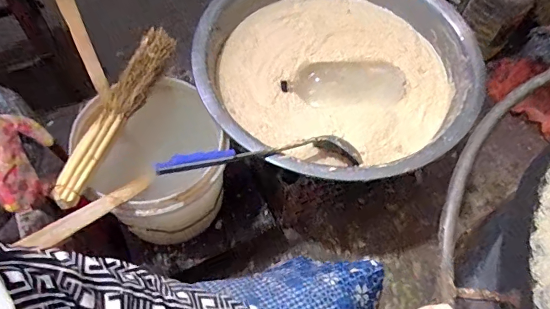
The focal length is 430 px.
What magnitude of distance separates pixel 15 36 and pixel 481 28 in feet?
4.331

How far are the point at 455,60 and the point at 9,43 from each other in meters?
1.185

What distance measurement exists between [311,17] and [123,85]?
0.438 meters

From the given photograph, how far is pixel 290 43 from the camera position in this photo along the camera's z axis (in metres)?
0.881

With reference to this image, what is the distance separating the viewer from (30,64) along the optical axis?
41.38 inches

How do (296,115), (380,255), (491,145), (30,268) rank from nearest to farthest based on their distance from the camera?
(30,268) < (296,115) < (380,255) < (491,145)

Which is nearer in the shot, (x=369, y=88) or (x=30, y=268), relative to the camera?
(x=30, y=268)

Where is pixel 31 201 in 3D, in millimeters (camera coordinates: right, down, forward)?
(-332, 64, 581)

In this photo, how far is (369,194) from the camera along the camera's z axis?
1.055 metres

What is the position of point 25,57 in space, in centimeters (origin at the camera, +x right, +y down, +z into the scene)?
(-61.6, -24.0, 105.2)

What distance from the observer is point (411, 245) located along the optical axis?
1.033 meters

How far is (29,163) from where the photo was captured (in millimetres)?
597

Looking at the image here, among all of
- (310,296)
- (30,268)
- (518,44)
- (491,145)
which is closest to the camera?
(30,268)

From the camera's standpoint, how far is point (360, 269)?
1.756ft

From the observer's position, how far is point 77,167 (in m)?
0.629

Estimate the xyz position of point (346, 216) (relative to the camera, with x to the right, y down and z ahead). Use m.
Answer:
(0.171, 0.149, 1.023)

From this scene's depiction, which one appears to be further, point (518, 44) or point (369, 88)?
point (518, 44)

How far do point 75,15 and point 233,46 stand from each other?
11.50 inches

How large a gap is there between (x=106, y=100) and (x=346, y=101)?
42.5 cm

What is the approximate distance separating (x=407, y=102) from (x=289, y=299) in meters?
0.506

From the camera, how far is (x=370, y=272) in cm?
54.0

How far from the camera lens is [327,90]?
2.675ft
